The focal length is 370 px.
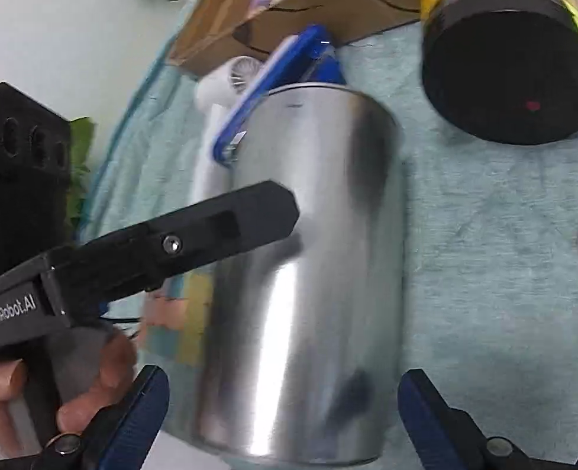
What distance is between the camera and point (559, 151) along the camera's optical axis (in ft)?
0.423

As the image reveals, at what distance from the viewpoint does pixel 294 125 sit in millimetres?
153

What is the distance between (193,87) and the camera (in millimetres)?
471

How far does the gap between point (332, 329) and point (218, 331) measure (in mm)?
46

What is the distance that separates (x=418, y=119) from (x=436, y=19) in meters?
0.091

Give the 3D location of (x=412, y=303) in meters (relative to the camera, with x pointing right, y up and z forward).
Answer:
(0.056, -0.030, 0.158)

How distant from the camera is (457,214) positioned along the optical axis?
160mm

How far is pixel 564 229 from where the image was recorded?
0.119 m

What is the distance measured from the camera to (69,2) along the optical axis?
2.529 feet

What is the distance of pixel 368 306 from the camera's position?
0.448 ft

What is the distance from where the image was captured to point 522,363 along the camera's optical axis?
11.3 cm

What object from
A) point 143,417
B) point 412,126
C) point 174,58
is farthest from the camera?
point 174,58

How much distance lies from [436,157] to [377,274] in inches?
3.12

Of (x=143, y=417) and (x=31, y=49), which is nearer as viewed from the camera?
(x=143, y=417)

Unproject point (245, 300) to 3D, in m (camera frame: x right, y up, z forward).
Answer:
(-0.017, -0.025, 0.138)

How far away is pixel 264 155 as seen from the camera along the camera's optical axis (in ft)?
0.509

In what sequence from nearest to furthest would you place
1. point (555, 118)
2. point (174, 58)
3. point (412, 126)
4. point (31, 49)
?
point (555, 118)
point (412, 126)
point (174, 58)
point (31, 49)

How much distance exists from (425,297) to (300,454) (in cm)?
8.7

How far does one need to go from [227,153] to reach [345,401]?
18.2cm

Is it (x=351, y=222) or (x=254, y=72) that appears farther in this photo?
(x=254, y=72)

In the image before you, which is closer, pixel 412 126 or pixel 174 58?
pixel 412 126

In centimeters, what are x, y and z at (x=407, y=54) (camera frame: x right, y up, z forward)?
(8.1, 12.4, 21.8)

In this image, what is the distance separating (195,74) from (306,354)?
0.319 meters
